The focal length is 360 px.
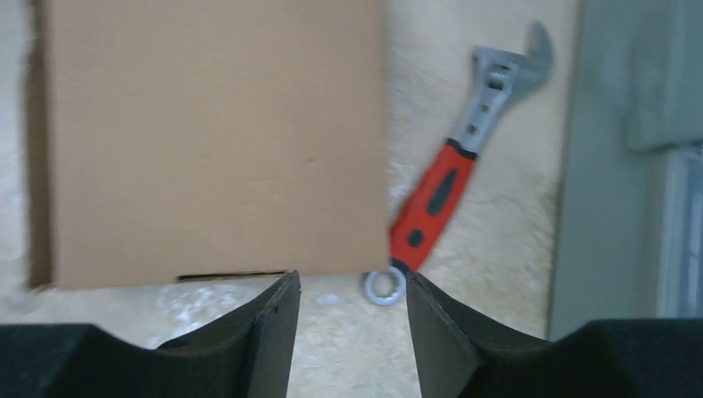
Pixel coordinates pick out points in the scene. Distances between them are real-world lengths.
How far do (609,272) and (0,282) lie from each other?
1.311ft

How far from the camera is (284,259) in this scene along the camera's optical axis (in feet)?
0.67

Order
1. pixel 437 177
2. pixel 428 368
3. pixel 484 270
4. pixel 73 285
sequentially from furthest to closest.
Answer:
1. pixel 484 270
2. pixel 437 177
3. pixel 73 285
4. pixel 428 368

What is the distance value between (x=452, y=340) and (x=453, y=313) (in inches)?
0.68

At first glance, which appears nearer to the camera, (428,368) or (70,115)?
(428,368)

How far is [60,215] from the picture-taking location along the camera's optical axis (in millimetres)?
186

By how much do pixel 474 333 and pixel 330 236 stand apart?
0.14 metres

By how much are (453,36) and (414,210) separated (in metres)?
0.14

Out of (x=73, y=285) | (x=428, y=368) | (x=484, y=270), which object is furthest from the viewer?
(x=484, y=270)

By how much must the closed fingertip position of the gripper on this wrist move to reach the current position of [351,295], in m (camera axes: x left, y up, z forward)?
(0.003, -0.043, 0.125)

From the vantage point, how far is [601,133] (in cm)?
25.3

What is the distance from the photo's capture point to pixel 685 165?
0.19m

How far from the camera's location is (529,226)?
11.68 inches

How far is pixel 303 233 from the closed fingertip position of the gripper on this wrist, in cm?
6.6

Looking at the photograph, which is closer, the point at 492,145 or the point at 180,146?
the point at 180,146

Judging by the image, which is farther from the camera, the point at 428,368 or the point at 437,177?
the point at 437,177

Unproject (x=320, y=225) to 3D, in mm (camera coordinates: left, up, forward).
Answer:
(22, -12, 208)

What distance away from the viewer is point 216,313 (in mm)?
258

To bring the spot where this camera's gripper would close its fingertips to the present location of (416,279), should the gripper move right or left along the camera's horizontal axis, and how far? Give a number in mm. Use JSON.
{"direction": "right", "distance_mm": 22}

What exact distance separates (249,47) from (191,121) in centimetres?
5.3

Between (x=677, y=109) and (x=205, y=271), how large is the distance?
265 millimetres

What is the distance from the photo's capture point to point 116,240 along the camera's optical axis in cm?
19.0

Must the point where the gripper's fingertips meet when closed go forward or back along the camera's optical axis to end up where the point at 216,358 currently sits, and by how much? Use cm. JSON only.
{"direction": "back", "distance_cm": 9.1}

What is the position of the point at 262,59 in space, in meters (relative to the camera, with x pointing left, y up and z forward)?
(0.055, 0.083, 0.205)

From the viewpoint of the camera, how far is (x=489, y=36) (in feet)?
0.96

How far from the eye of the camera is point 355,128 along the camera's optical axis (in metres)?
0.21

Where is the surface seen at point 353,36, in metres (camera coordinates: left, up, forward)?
(0.003, 0.099, 0.213)
